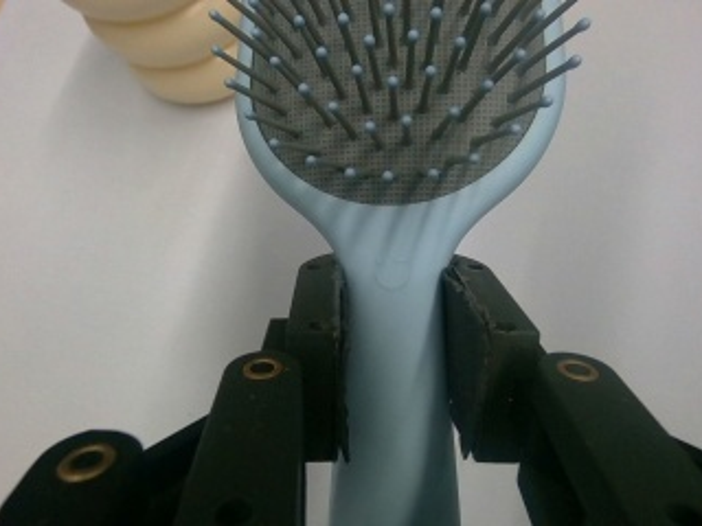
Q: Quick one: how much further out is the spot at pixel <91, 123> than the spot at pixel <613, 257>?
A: 3.0 inches.
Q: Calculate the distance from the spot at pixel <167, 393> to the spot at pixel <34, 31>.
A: 10.9 inches.
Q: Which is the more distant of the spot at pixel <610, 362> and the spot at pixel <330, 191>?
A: The spot at pixel <610, 362>.
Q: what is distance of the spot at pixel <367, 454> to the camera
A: 3.5 inches.
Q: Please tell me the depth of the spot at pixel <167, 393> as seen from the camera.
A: 9.5 inches.
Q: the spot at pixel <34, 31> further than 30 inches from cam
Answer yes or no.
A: No.
